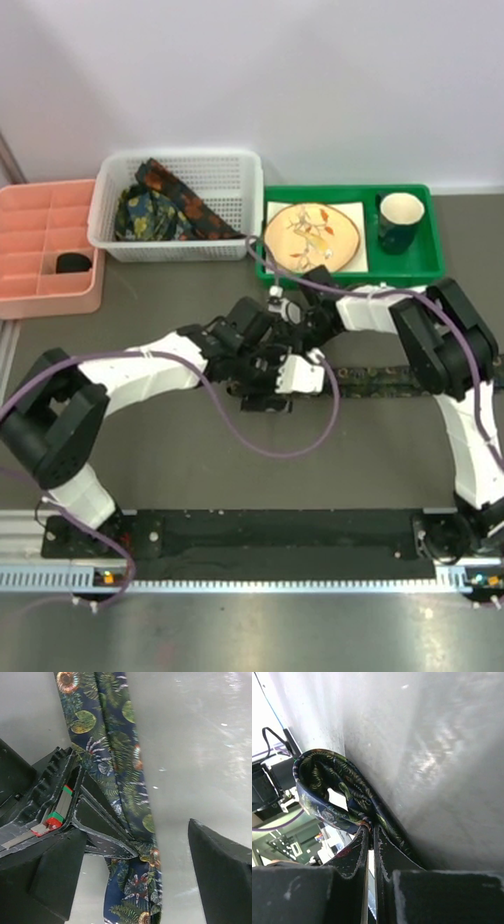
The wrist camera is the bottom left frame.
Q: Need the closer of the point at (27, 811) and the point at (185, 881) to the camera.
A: point at (27, 811)
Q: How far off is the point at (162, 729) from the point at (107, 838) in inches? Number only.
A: 3.8
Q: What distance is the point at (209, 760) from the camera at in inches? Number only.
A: 6.4
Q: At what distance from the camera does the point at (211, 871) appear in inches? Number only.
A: 3.9
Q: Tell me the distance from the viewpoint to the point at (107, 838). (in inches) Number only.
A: 5.9
